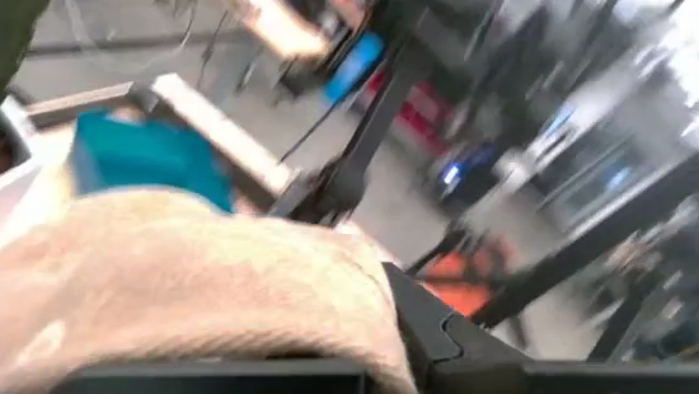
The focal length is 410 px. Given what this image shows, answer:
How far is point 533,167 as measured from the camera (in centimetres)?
440.6

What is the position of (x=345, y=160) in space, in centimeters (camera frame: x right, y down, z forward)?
(-0.8, -6.0, 69.1)

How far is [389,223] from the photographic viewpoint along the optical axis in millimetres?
3314

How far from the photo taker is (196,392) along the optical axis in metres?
0.03

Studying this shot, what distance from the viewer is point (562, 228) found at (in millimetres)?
4437

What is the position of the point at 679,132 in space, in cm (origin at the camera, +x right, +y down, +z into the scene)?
(303.9, -58.9, 389.0)

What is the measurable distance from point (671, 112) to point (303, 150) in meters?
3.44

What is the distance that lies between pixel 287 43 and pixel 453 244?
5.296ft

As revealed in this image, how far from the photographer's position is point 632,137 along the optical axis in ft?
13.28

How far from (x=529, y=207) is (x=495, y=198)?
1.206 feet

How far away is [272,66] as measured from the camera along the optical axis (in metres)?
3.70

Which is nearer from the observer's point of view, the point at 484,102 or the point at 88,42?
the point at 484,102

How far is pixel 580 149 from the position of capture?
166.62 inches

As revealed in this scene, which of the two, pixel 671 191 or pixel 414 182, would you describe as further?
pixel 414 182

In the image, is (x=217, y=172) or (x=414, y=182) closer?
(x=217, y=172)

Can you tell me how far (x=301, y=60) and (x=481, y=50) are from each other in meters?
1.80

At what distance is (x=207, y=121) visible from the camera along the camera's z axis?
832 mm
